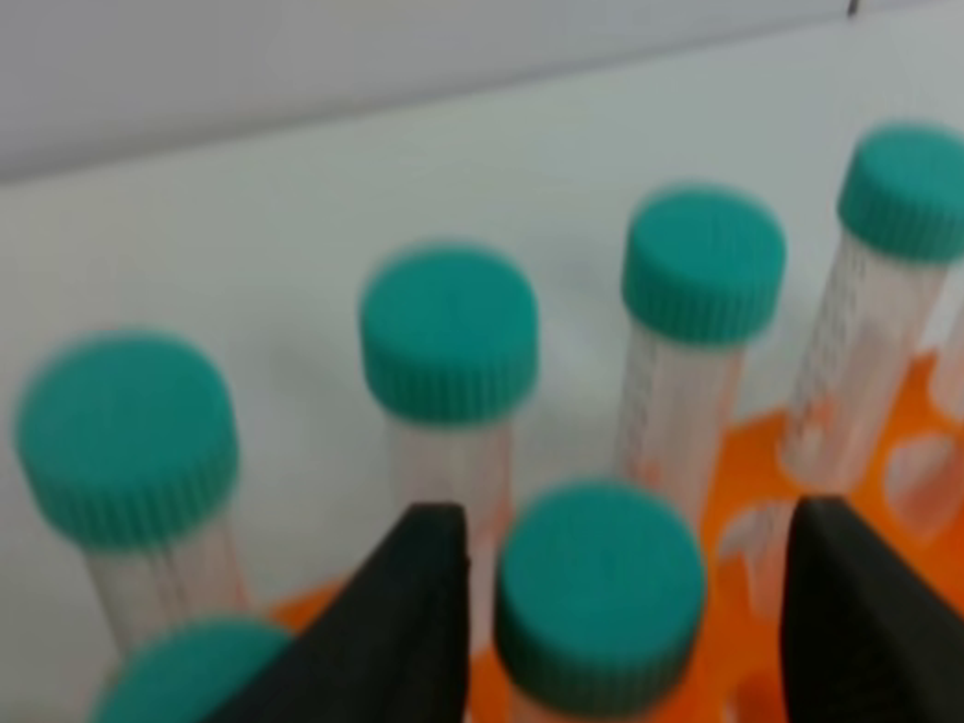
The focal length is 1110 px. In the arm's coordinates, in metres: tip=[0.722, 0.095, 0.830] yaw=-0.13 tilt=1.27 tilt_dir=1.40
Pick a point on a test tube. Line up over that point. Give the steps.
Test tube: at (706, 249)
Spot straight below the gripper: (631, 579)
Gap right in the picture ≈ 0.009 m
Gap up in the picture ≈ 0.041 m
Picture right, in the arm's axes = (cos(yaw), sin(yaw)) = (cos(-0.13), sin(-0.13)) = (0.992, -0.130)
Picture up, in the arm's axes = (-sin(yaw), cos(yaw)) = (0.130, 0.992)
Move = gap right × picture right + gap up × picture up = 0.009 × (0.992, -0.130) + 0.041 × (0.130, 0.992) = (0.014, 0.040) m
Target = tip + move = (0.722, 0.095) + (0.014, 0.040) = (0.736, 0.135) m
Length of the move = √(0.014² + 0.040²) = 0.042 m
Lined up already (within 0.02 m)? 0.042 ≥ 0.02, so no
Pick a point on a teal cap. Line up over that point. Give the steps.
Teal cap: at (124, 421)
Spot straight below the gripper: (631, 579)
Gap right in the picture ≈ -0.056 m
Gap up in the picture ≈ 0.010 m
Picture right, in the arm's axes = (cos(yaw), sin(yaw)) = (cos(-0.13), sin(-0.13)) = (0.992, -0.130)
Picture up, in the arm's axes = (-sin(yaw), cos(yaw)) = (0.130, 0.992)
Move = gap right × picture right + gap up × picture up = -0.056 × (0.992, -0.130) + 0.010 × (0.130, 0.992) = (-0.054, 0.017) m
Target = tip + move = (0.722, 0.095) + (-0.054, 0.017) = (0.668, 0.112) m
Length of the move = √((-0.054)² + 0.017²) = 0.057 m
Lined up already (within 0.02 m)? 0.057 ≥ 0.02, so no
